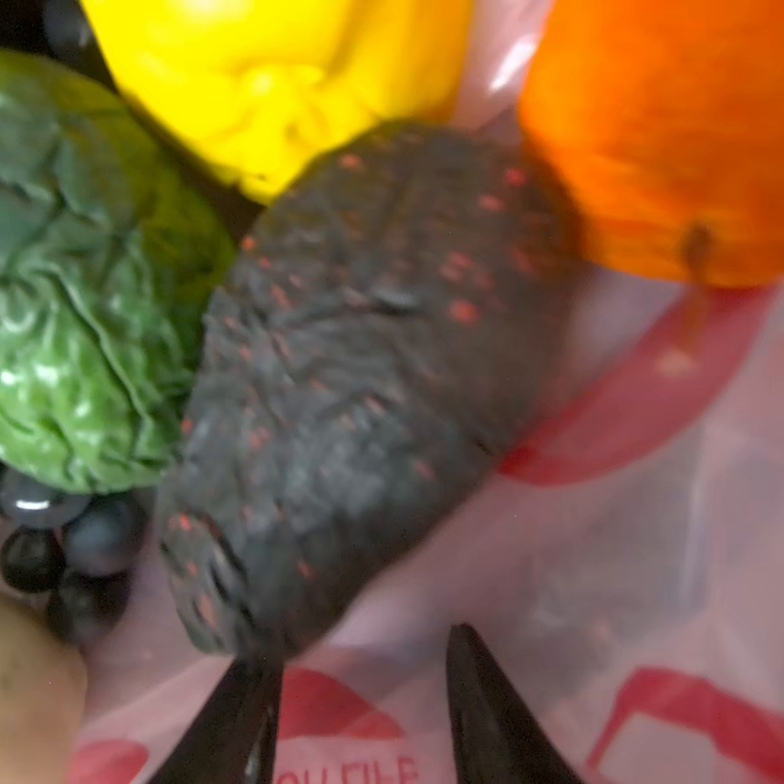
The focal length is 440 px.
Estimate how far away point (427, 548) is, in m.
0.103
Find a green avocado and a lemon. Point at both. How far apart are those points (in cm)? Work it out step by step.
Green avocado: at (24, 285), depth ≈ 6.6 cm
Lemon: at (282, 82), depth ≈ 6.4 cm
Offset in the image plane ≈ 4.8 cm
Depth offset = 6.6 - 6.4 = 0.2 cm
Straight-line distance = √(offset in the image plane² + depth offset²) = √(4.8² + 0.2²) = 4.8 cm
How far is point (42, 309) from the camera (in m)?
0.066
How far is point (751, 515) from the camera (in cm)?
8.7
